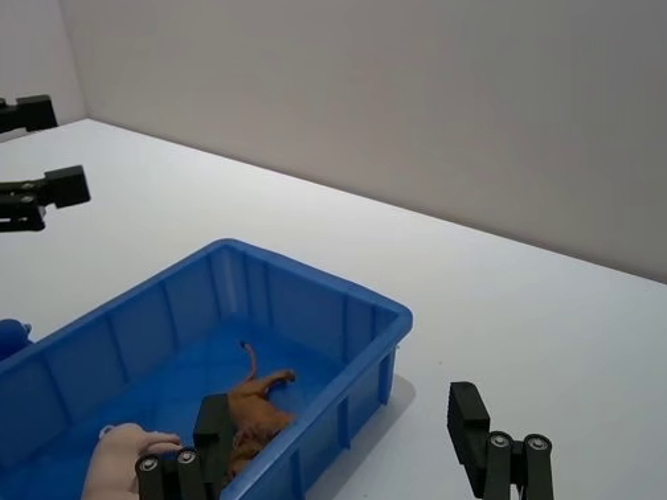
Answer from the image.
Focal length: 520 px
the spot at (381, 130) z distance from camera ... 60.6 centimetres
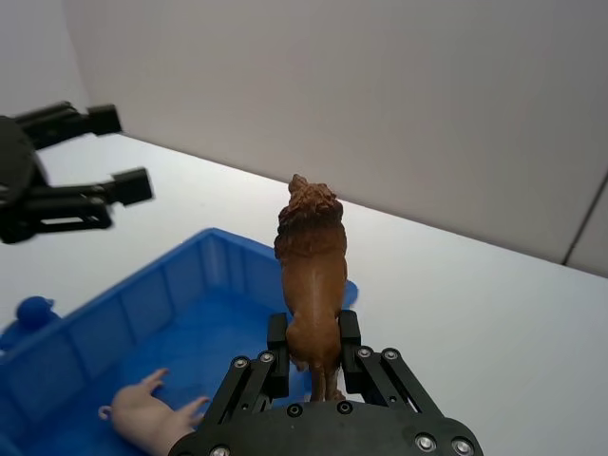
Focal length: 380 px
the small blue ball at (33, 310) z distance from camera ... 33.3 centimetres
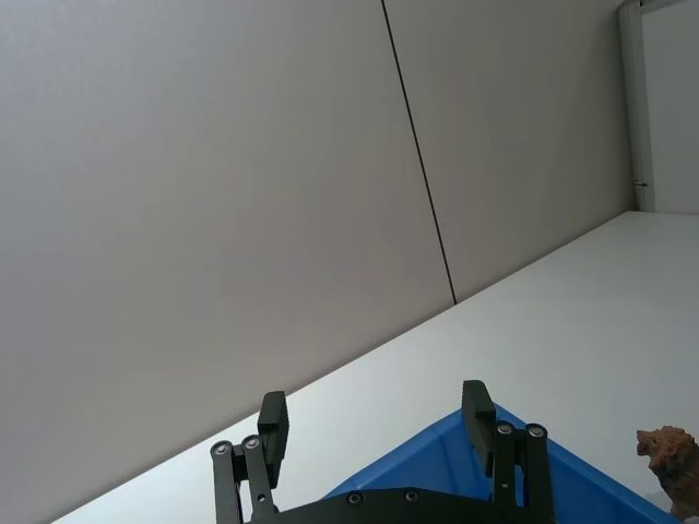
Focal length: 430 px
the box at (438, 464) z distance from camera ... 31.8 centimetres
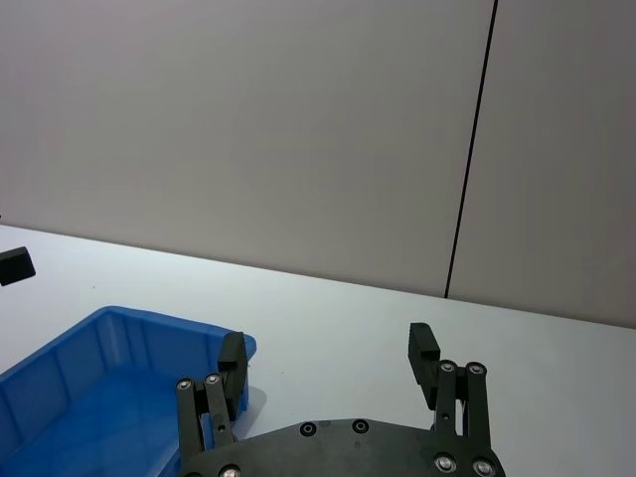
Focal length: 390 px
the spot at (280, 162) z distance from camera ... 57.5 centimetres
